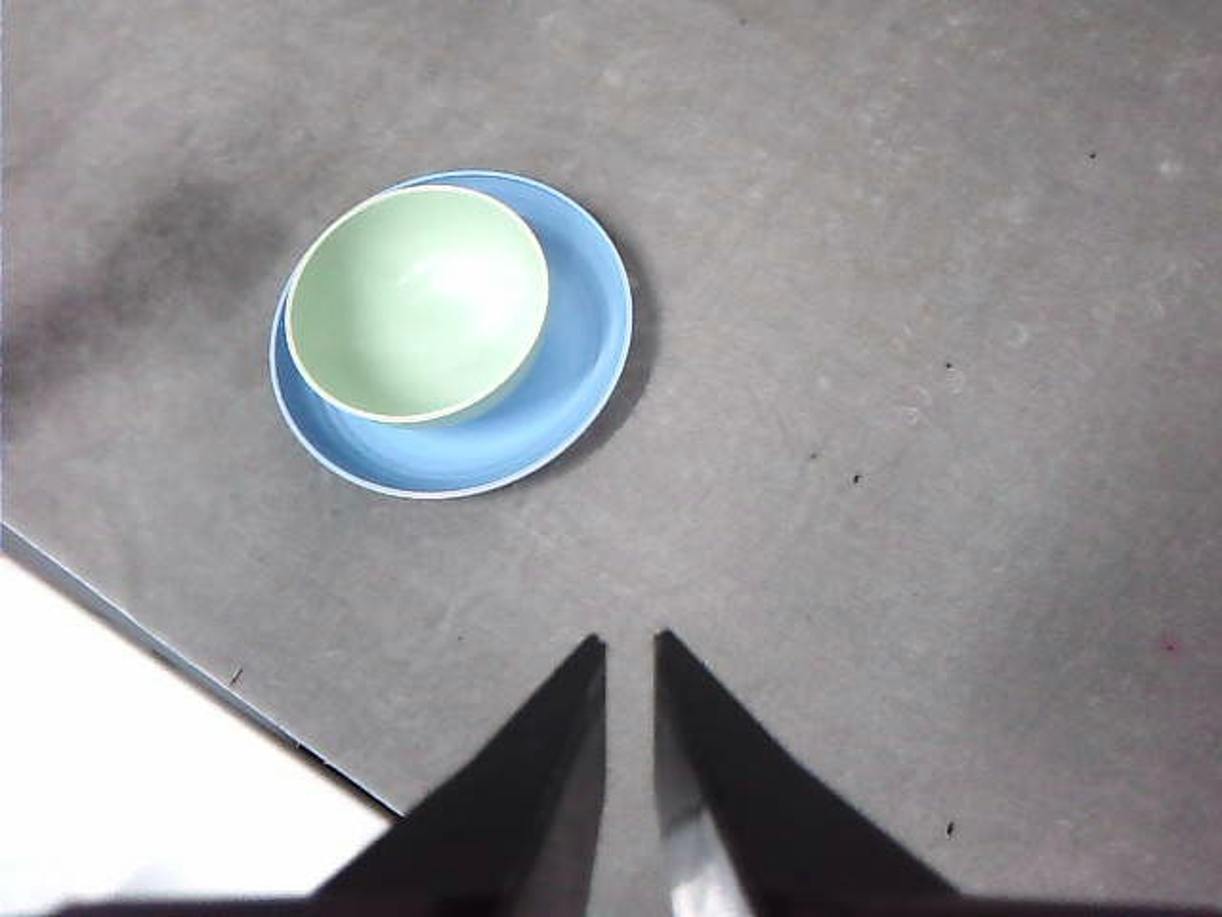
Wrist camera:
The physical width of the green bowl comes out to 13.4 cm.
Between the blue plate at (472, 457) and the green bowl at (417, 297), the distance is 10.3 cm.
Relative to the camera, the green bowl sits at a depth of 49.2 cm.
